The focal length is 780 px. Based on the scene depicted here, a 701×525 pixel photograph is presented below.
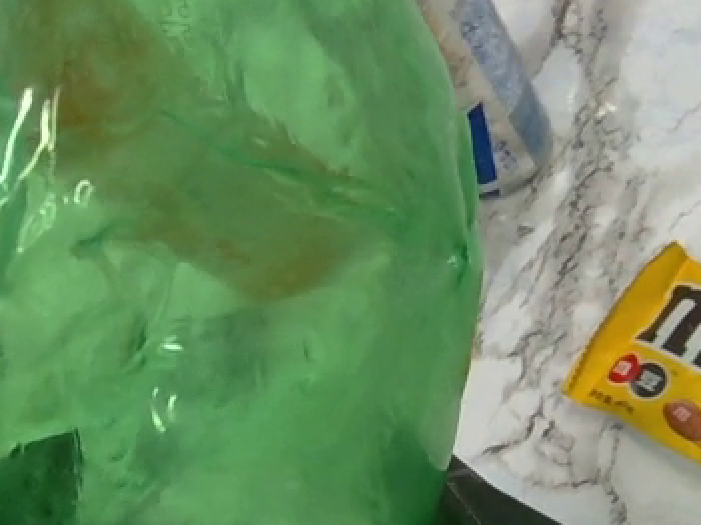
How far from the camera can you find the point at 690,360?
0.272m

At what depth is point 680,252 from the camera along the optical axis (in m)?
0.294

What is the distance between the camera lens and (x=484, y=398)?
1.038 ft

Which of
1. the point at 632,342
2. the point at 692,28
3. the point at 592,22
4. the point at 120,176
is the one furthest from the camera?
the point at 592,22

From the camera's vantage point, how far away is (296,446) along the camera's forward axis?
7.8 centimetres

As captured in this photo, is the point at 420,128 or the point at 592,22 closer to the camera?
the point at 420,128

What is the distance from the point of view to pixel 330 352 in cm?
7.7

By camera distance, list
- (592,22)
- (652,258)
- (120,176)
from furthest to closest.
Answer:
(592,22)
(652,258)
(120,176)

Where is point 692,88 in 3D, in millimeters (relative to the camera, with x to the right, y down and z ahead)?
(132, -67, 327)

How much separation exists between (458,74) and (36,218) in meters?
0.222

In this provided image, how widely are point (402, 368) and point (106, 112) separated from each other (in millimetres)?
39

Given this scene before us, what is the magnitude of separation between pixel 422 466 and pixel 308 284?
0.029 m

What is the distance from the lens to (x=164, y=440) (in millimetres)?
74

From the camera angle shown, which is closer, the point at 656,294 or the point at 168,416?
the point at 168,416

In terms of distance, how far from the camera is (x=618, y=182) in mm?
326

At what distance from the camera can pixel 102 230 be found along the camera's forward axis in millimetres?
72

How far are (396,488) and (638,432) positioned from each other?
22.4cm

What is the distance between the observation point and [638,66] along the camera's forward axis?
1.119 ft

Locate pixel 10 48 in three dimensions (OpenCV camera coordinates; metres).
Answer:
(-0.032, -0.020, 0.072)

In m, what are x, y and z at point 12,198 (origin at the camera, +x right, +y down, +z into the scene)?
(-0.032, -0.006, 0.072)

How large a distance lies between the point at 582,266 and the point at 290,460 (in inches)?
10.22
